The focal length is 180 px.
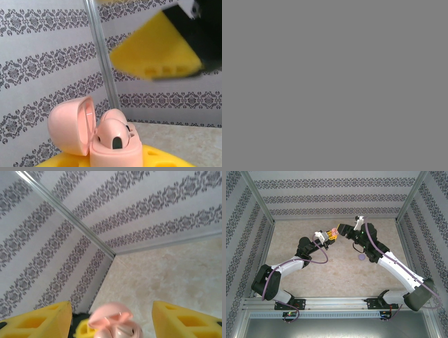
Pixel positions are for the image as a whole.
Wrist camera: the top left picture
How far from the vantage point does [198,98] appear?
0.66 meters

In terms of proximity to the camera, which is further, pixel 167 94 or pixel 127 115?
pixel 127 115

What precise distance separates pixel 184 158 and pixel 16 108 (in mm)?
498

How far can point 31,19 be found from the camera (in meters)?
0.56

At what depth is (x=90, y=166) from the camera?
0.06 m

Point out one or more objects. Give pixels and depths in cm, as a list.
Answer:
- glossy pink plastic charging case [116,164]: 5.8 cm

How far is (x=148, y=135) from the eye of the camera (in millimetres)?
645

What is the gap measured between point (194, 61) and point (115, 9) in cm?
66.6

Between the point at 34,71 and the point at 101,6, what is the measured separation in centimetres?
39.8

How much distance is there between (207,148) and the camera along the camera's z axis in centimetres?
50.6

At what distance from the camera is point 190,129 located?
2.022ft

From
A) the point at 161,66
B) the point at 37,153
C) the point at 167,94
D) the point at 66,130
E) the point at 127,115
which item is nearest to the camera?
the point at 66,130

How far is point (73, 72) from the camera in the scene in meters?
0.69

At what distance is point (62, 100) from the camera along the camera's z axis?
636mm

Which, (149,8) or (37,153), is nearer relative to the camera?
(37,153)

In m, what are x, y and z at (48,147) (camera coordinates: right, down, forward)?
(-0.204, 0.209, 0.574)

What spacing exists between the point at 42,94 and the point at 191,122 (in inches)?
22.63

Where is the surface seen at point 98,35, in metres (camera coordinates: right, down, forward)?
(-0.052, -0.210, 0.781)
